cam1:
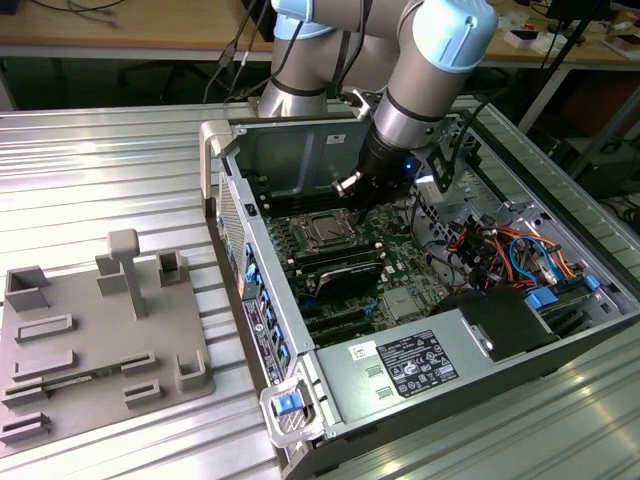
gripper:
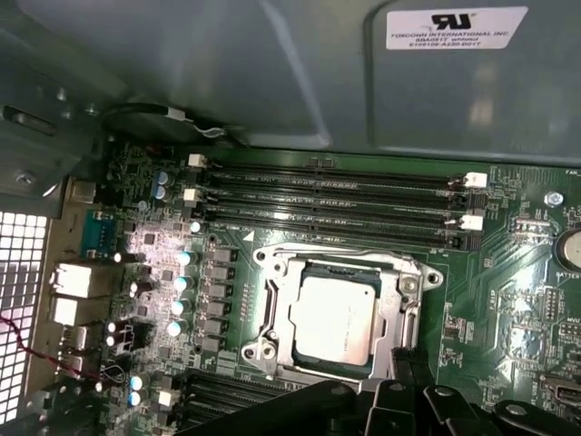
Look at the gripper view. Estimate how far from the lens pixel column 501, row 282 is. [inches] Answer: Roughly 7.0 inches from the viewpoint.
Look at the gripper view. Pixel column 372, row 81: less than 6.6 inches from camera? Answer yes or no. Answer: Yes.
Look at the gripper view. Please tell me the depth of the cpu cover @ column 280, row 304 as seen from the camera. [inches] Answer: Depth: 7.8 inches.
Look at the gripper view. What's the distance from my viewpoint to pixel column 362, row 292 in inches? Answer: I'd say 7.3 inches.
